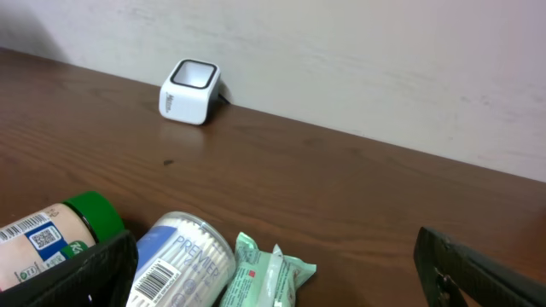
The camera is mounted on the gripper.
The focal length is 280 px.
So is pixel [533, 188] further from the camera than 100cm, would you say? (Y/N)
N
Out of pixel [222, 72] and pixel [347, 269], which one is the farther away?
pixel [222, 72]
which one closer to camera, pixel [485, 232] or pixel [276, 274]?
pixel [276, 274]
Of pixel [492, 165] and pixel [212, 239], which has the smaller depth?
pixel [212, 239]
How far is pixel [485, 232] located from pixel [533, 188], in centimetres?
28cm
